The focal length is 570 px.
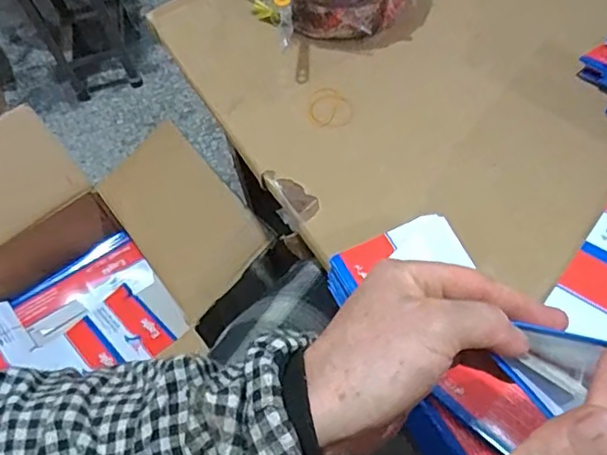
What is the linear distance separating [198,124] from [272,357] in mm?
1478

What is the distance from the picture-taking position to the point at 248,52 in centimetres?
65.7

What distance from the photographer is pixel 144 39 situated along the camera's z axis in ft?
6.472

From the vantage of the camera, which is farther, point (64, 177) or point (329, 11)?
point (64, 177)

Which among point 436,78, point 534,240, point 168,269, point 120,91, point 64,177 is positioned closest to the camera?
point 534,240

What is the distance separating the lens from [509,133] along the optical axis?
0.549 m

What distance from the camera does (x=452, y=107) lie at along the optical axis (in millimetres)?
576

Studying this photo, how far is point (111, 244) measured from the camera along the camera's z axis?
114.3cm

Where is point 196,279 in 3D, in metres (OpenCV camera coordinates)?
(-0.161, 0.079, 0.862)

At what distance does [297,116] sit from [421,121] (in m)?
0.128

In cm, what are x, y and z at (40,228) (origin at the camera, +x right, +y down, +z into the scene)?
(-49.1, 0.2, 107.5)

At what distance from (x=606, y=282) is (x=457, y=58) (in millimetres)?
289

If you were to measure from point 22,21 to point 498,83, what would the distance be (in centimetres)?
201.8

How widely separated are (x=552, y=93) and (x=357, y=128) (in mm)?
203

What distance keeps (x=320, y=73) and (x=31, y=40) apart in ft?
6.196

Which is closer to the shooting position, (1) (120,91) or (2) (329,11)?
(2) (329,11)

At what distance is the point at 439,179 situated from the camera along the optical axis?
53.3 centimetres

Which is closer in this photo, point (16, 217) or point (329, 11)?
point (329, 11)

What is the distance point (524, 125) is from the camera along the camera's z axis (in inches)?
21.72

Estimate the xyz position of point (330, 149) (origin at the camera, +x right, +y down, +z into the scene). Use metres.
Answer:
(0.027, -0.077, 0.564)

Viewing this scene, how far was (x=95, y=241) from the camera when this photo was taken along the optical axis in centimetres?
112.8

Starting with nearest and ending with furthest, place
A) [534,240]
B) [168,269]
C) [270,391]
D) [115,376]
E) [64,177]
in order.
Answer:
[270,391], [115,376], [534,240], [168,269], [64,177]

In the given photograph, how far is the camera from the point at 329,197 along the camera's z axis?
53.6cm
